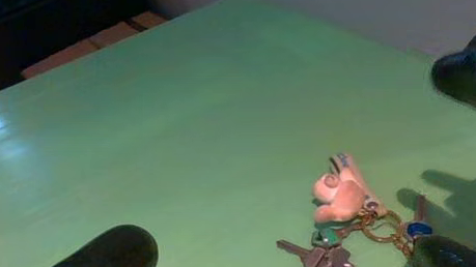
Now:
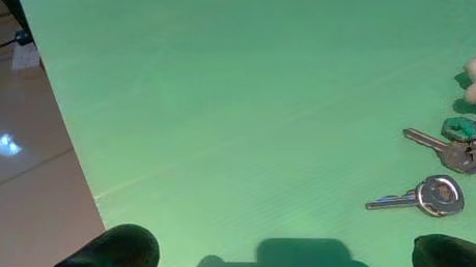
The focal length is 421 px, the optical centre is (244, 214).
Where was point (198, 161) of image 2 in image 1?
out of view
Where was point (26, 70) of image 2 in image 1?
hidden
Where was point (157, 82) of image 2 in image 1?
[78, 242]
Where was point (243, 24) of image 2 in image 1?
[149, 186]
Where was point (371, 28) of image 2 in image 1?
[249, 173]
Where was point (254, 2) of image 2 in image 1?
[159, 168]
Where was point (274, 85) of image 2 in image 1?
[171, 230]
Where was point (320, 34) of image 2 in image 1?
[209, 184]
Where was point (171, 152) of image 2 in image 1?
out of view
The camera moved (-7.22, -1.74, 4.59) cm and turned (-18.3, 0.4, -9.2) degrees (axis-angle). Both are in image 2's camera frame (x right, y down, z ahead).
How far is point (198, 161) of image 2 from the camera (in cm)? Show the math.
Match in image 1: out of view, so can't triangulate
Depth ~ 25.0 cm
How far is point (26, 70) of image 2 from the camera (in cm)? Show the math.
Match in image 1: hidden, so can't triangulate
Depth ~ 102.5 cm
